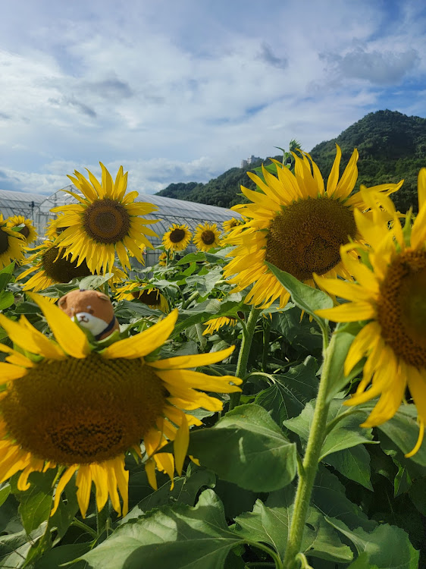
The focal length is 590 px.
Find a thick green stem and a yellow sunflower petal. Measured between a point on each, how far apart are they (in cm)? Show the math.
Thick green stem: at (244, 353), depth ≈ 104.8 cm
Yellow sunflower petal: at (192, 359), depth ≈ 62.1 cm
Offset in the image plane ≈ 8.9 cm
Depth offset = 104.8 - 62.1 = 42.7 cm
Total distance = √(offset in the image plane² + depth offset²) = √(8.9² + 42.7²) = 43.6 cm
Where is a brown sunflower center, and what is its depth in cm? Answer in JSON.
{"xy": [309, 237], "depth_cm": 98.7}
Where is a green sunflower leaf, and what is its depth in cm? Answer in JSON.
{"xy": [279, 529], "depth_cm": 72.4}
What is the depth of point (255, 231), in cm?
103.9
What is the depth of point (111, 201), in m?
1.415
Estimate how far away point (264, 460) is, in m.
0.594
